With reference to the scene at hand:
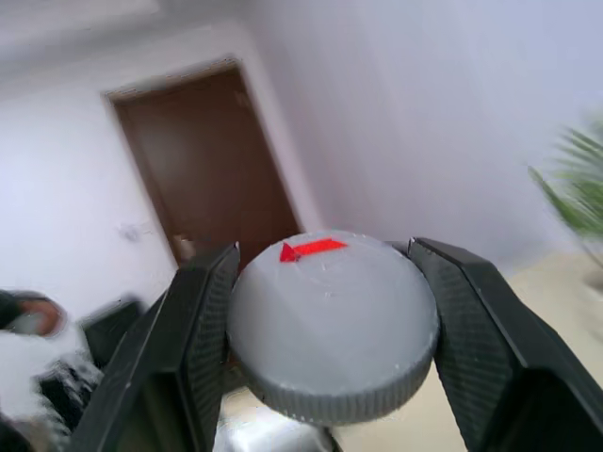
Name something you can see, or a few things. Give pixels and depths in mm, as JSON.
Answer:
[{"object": "lid", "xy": [333, 363], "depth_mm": 72}]

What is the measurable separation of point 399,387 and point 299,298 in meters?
0.028

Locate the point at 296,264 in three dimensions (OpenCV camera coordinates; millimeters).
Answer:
(1, 11, 94)

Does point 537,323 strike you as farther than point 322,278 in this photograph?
No

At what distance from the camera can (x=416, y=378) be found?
7.3 cm

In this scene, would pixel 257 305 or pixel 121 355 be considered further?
pixel 257 305

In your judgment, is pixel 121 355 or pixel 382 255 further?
pixel 382 255

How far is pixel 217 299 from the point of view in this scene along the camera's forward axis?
7.7 centimetres

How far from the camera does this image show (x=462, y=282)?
0.073 m

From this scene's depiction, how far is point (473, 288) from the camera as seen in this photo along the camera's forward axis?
69 millimetres

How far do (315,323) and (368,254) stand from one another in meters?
0.027

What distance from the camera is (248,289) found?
0.091 m

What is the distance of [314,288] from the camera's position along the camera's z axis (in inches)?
3.43

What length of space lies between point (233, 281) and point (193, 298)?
2.5 centimetres

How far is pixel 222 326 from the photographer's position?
0.081m

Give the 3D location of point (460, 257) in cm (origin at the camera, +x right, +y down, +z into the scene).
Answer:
(3.6, 0.8, 7.9)

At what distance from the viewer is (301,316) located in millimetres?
81

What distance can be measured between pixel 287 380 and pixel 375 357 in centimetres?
1.8
